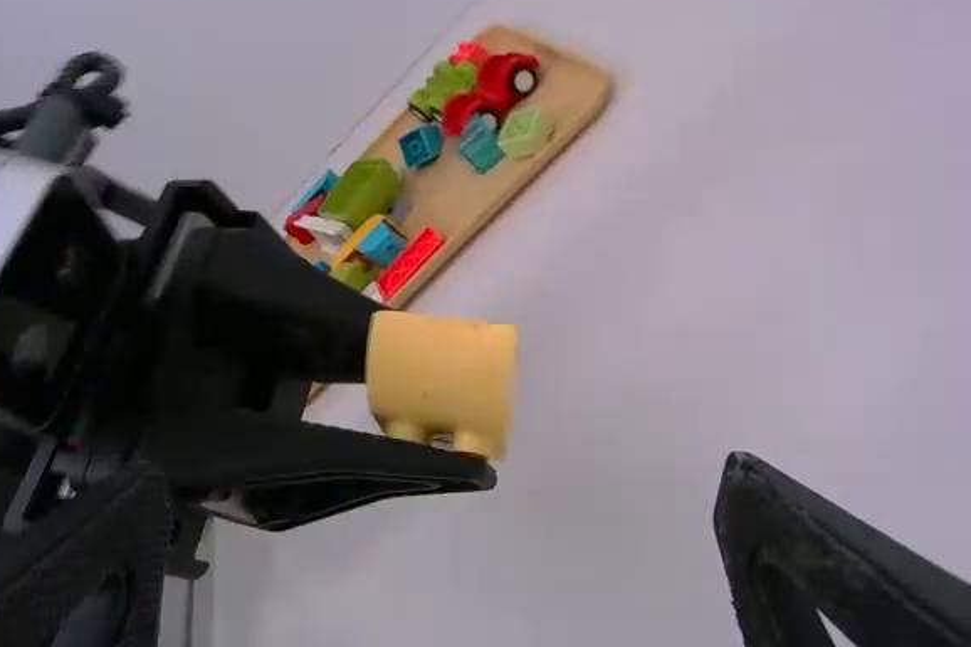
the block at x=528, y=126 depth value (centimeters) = 49.1
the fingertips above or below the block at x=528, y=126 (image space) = below
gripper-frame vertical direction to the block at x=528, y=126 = down
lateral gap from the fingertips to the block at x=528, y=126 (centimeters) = 6.6 right
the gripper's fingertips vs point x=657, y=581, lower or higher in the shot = higher
